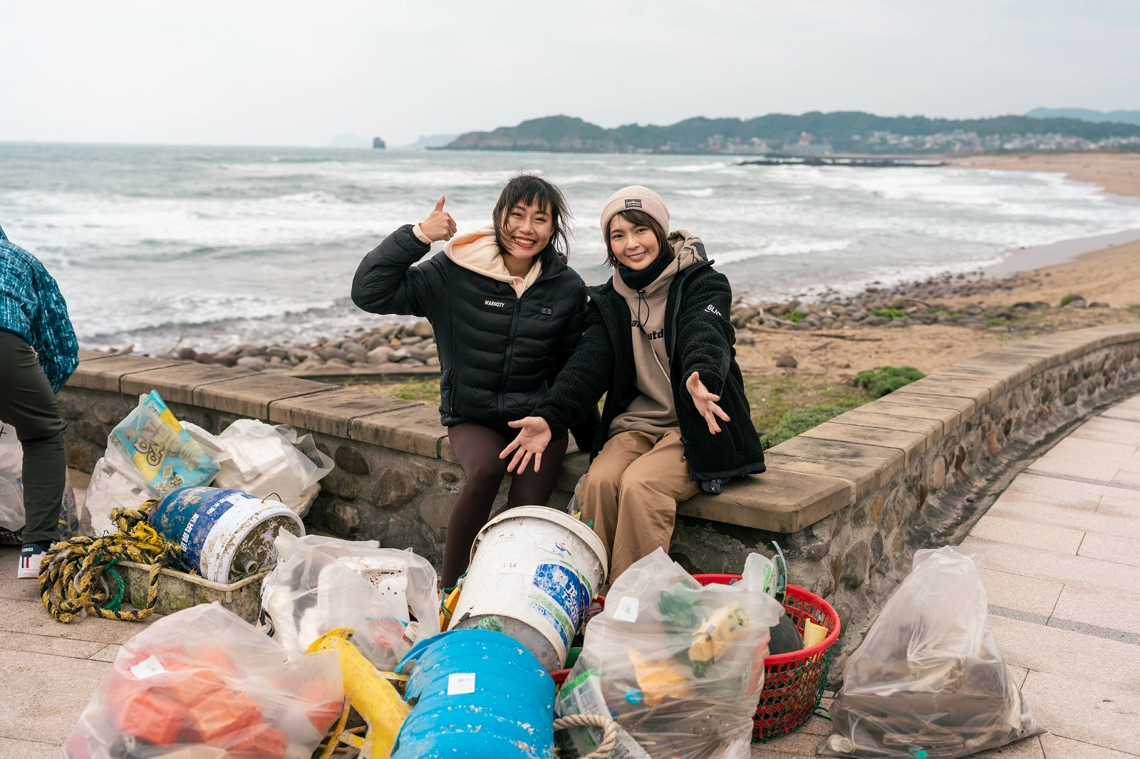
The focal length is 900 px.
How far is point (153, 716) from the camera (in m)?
1.944
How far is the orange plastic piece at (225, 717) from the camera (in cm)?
199.8
